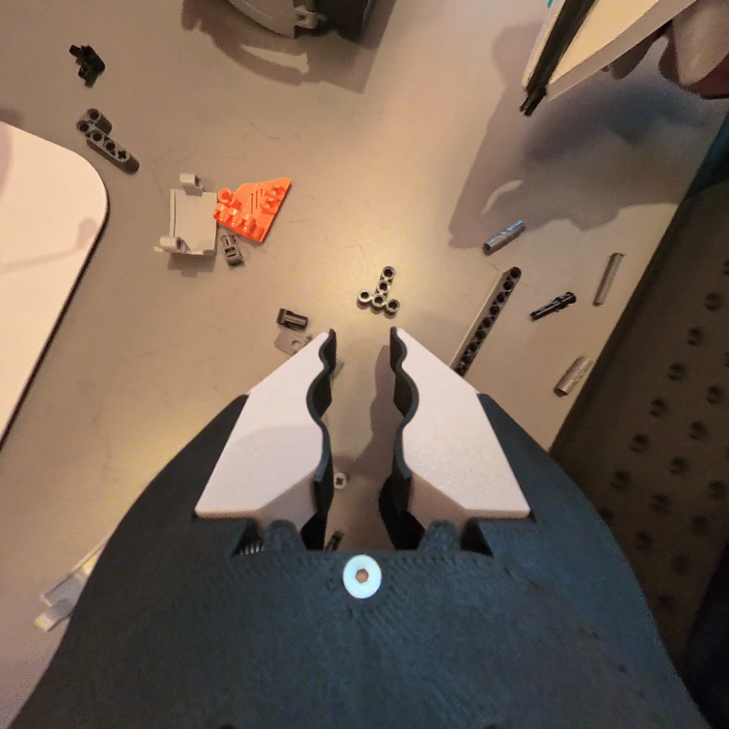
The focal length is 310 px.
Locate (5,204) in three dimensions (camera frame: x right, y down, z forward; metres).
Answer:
(-0.185, -0.082, 0.158)

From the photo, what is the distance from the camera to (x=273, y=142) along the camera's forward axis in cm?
17.1

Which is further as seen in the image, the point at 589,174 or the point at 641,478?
the point at 589,174

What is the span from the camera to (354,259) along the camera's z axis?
17.2 cm

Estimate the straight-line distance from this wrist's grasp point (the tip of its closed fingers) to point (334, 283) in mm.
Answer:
39

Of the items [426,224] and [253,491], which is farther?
[426,224]

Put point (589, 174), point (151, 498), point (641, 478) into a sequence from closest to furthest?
1. point (151, 498)
2. point (641, 478)
3. point (589, 174)

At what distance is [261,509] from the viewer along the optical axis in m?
0.06

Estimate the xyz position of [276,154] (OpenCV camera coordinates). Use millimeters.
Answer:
(-49, -118, 171)

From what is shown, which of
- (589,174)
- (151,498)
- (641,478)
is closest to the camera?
(151,498)

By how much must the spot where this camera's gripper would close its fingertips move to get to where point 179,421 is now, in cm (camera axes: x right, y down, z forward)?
(-9.9, 4.6, 1.1)

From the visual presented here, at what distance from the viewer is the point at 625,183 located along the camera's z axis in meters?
0.18

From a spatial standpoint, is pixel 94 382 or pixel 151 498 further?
pixel 94 382

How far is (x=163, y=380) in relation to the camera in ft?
0.54

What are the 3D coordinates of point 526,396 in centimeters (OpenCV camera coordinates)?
(9.3, 1.8, 17.5)

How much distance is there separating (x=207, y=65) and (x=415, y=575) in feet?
0.83

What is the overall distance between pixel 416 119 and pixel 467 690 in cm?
23.0

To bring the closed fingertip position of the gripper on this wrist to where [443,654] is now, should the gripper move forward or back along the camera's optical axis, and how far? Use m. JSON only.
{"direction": "back", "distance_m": 0.110}

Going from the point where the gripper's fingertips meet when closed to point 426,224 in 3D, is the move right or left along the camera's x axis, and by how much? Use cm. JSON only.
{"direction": "right", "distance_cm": 3.6}

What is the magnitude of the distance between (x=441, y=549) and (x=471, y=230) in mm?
171

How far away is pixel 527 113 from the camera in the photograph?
11.0cm

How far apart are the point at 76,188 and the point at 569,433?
295 mm

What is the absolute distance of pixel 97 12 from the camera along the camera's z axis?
16.7 centimetres

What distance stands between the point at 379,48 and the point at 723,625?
353 mm

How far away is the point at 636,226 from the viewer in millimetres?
182

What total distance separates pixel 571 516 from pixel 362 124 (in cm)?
20.7

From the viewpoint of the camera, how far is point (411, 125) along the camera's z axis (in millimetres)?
176
